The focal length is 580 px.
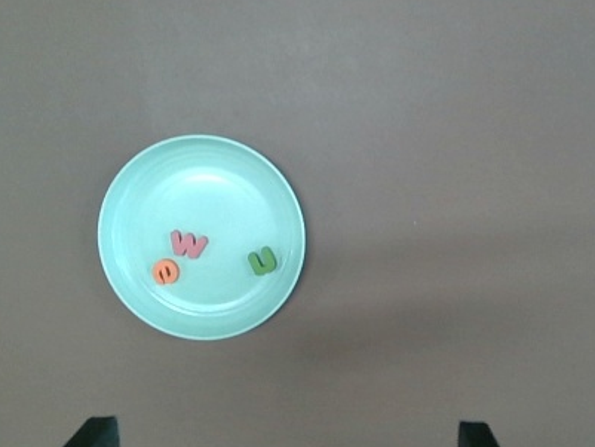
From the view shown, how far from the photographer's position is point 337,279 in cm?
57.5

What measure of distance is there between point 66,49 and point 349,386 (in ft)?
1.42

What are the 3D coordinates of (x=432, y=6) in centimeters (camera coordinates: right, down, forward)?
(12.8, -20.4, 53.4)

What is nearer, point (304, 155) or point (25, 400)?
point (304, 155)

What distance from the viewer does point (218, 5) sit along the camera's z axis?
0.55 meters

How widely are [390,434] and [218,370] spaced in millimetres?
191

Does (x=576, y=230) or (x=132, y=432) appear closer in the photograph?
(x=576, y=230)

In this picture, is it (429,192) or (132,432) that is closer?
(429,192)

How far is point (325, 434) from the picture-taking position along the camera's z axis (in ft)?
1.96

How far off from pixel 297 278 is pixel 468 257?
0.17 m

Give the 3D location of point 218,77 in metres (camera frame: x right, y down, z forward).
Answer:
(-0.075, -0.139, 0.555)

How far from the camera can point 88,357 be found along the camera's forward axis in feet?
1.98

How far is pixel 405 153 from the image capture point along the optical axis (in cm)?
55.4

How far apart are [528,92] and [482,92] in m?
0.04

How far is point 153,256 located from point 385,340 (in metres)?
0.25

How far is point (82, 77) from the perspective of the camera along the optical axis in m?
0.56

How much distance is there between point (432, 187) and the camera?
1.827 ft

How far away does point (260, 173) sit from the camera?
21.86 inches

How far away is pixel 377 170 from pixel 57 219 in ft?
1.06

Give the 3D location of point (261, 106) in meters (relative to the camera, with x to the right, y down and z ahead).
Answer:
(-0.034, -0.113, 0.556)

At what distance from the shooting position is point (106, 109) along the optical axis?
0.57 metres
